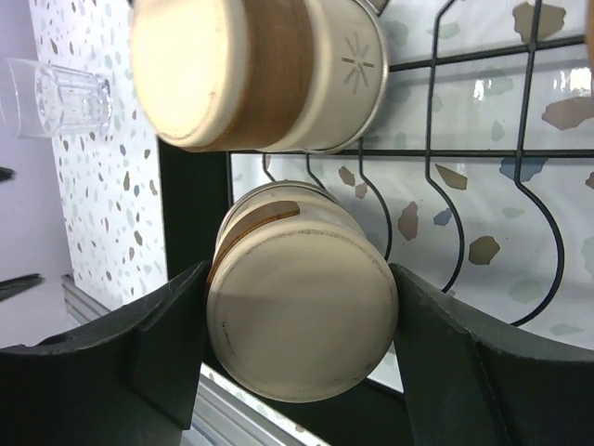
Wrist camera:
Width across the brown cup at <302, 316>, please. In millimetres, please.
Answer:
61
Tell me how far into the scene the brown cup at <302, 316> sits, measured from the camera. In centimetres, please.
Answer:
11.5
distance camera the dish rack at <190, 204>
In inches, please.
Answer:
9.1
